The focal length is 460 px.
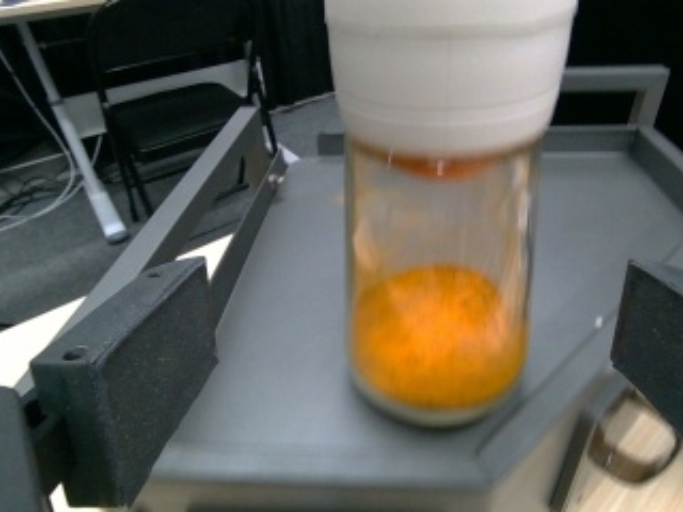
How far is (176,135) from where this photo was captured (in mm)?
1369

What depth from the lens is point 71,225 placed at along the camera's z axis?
6.113 ft

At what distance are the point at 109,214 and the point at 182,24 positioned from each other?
81.2 cm

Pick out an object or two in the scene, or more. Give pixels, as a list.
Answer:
- jar (442, 214)

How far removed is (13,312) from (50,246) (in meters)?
0.352

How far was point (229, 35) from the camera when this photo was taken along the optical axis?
1.469 meters

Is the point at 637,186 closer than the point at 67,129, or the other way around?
the point at 637,186

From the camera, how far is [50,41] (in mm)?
1809

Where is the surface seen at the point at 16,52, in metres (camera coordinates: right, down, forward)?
(-1.308, -0.823, 1.947)

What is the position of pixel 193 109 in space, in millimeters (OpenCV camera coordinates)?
(-468, -465, 1502)

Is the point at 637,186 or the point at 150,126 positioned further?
the point at 150,126

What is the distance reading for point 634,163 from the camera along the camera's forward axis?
299 millimetres

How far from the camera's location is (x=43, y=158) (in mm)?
2267

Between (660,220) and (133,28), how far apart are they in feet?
4.655

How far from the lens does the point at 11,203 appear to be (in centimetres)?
200.4

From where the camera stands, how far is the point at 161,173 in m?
2.015

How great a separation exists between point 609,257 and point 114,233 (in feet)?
5.915
